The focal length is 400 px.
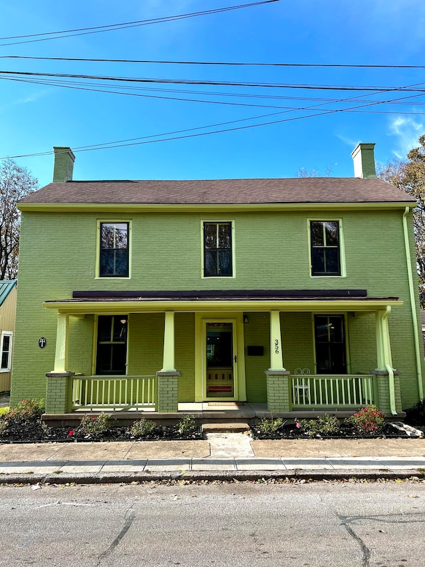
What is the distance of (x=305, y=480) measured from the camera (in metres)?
5.86

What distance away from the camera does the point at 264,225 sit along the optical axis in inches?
445

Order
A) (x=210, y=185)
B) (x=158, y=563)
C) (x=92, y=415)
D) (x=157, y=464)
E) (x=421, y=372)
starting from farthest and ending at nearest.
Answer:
1. (x=210, y=185)
2. (x=421, y=372)
3. (x=92, y=415)
4. (x=157, y=464)
5. (x=158, y=563)

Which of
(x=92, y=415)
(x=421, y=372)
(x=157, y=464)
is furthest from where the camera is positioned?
(x=421, y=372)

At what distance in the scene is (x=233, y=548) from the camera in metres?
3.78

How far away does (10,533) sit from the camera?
4.12 metres

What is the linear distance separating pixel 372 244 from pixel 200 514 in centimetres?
889

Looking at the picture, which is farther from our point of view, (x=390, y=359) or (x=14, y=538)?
(x=390, y=359)

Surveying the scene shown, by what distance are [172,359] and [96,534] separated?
5.21 meters

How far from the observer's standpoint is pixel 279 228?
1128 centimetres

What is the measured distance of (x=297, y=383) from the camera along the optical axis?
9.47 meters

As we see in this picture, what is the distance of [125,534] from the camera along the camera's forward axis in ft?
13.4

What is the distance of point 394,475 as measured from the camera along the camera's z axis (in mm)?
5918

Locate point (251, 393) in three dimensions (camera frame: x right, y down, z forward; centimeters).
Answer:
(105, 297, 1066)

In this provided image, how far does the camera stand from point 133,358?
10.7 m

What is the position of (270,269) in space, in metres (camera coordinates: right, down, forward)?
(1.63, -0.39, 11.07)

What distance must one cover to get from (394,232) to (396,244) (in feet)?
1.09

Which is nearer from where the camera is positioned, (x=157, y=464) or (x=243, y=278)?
(x=157, y=464)

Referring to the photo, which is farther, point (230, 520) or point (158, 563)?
point (230, 520)

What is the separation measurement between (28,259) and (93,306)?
2958 mm

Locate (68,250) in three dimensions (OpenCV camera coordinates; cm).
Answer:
(-401, -91, 1104)

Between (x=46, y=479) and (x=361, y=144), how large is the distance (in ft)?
42.1

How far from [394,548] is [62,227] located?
33.9ft
